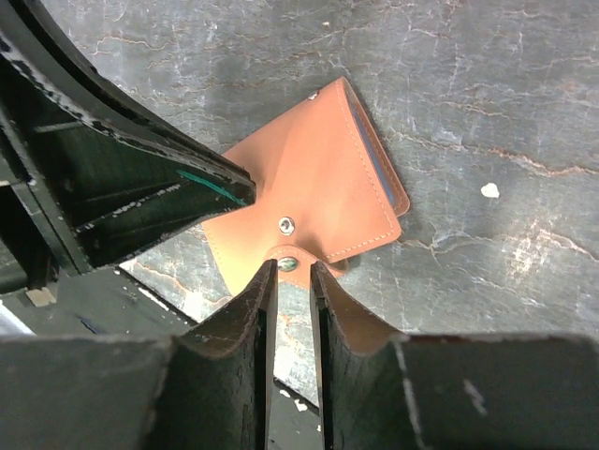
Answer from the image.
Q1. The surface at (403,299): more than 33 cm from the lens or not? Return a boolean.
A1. false

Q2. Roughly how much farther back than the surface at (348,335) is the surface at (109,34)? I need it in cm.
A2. 17.5 cm

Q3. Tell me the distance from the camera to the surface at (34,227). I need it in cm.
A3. 13.4 cm

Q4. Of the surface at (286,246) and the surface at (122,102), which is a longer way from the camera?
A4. the surface at (286,246)

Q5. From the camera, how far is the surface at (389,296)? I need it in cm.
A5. 18.7 cm

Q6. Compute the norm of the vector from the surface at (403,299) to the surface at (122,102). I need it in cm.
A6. 15.4 cm

